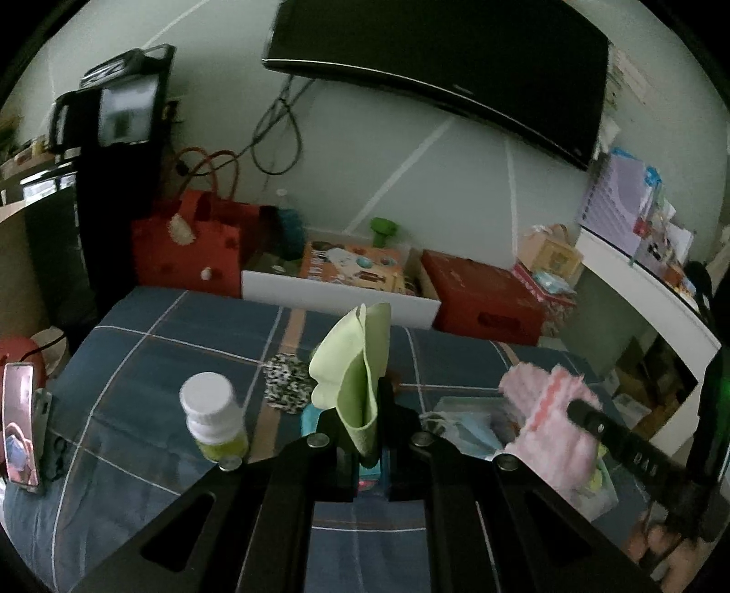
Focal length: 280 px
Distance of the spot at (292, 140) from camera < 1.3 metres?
Yes.
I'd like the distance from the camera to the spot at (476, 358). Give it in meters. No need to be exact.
0.50 metres.
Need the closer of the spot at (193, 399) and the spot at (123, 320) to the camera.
The spot at (193, 399).
